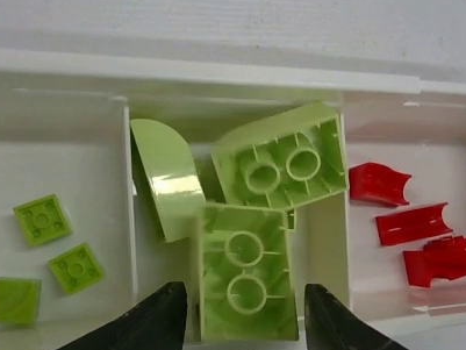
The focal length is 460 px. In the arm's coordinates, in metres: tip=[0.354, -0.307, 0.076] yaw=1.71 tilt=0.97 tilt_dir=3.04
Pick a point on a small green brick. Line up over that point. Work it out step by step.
Small green brick: pixel (14, 294)
Spot straight below the gripper: (246, 292)
Offset right in the image ≈ -0.080 m
Offset up in the image ≈ -0.001 m
Image right, in the arm's axes = (cos(yaw), sin(yaw)) = (cos(1.71), sin(1.71)) = (-0.139, 0.990)
Image up, in the arm's axes = (-sin(yaw), cos(yaw)) = (-0.990, -0.139)
Move = offset right × image right + offset up × image up = -0.080 × (-0.139, 0.990) + (-0.001) × (-0.990, -0.139) = (0.012, -0.079) m
Goal = tip + move = (0.354, -0.307) + (0.012, -0.079) = (0.366, -0.386) m
Length of the move = √(0.012² + (-0.079)²) = 0.080 m
Lined up before the move (within 0.02 m)? 0.080 ≥ 0.02, so no
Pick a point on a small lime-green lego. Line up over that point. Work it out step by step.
Small lime-green lego: pixel (42, 220)
Spot straight below the gripper: (246, 292)
Offset right in the image ≈ -0.069 m
Offset up in the image ≈ 0.028 m
Image right, in the arm's axes = (cos(yaw), sin(yaw)) = (cos(1.71), sin(1.71)) = (-0.139, 0.990)
Image up, in the arm's axes = (-sin(yaw), cos(yaw)) = (-0.990, -0.139)
Move = offset right × image right + offset up × image up = -0.069 × (-0.139, 0.990) + 0.028 × (-0.990, -0.139) = (-0.018, -0.072) m
Goal = tip + move = (0.354, -0.307) + (-0.018, -0.072) = (0.336, -0.379) m
Length of the move = √((-0.018)² + (-0.072)²) = 0.074 m
Lined up before the move (within 0.02 m)? 0.074 ≥ 0.02, so no
